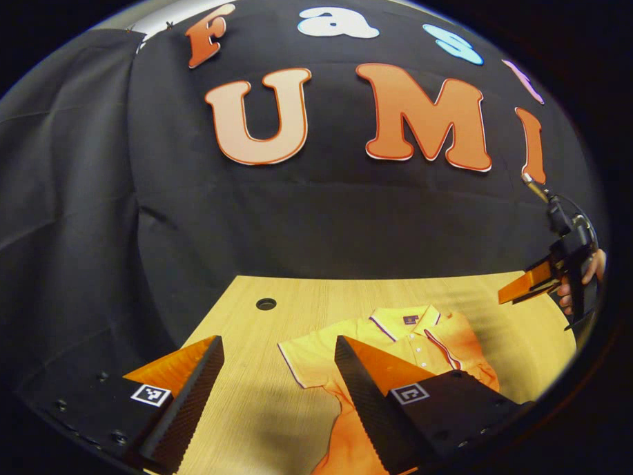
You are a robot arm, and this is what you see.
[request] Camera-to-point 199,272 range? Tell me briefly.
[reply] The range from the camera to point 199,272 is 0.655 meters.
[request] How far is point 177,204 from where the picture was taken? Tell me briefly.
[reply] Point 177,204 lies at roughly 0.571 meters from the camera.
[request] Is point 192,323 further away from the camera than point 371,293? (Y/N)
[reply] Y.
